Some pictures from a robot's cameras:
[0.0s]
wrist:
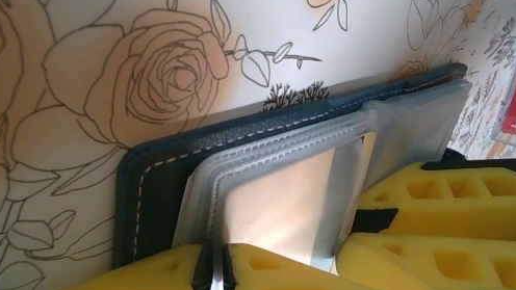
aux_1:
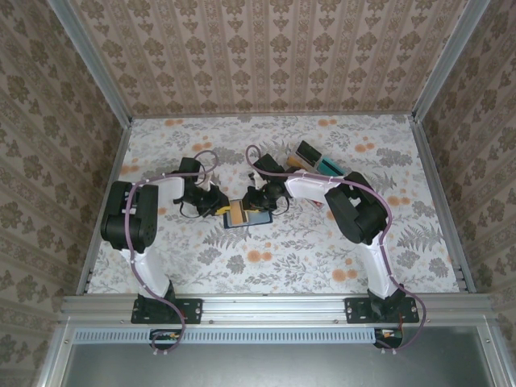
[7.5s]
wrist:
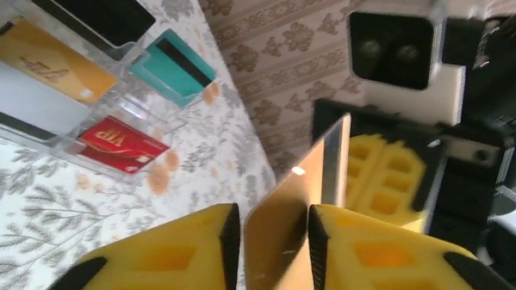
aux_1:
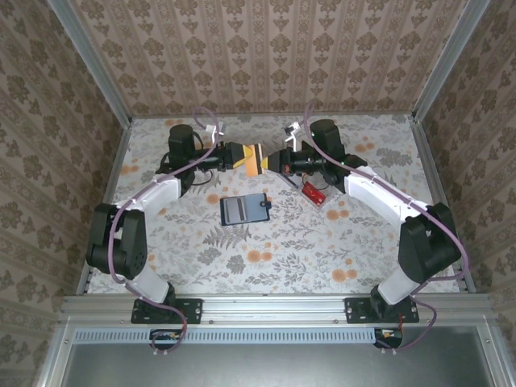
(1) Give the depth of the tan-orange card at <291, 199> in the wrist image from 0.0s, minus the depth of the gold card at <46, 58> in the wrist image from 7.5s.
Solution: -15.3 cm
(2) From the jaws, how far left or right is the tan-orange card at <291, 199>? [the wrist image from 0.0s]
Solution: 1.9 cm right
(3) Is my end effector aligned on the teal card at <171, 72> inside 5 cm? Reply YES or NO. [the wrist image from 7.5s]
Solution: NO
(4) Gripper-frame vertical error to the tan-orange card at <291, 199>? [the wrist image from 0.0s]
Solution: 0.9 cm up
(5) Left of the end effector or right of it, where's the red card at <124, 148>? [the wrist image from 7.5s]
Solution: left
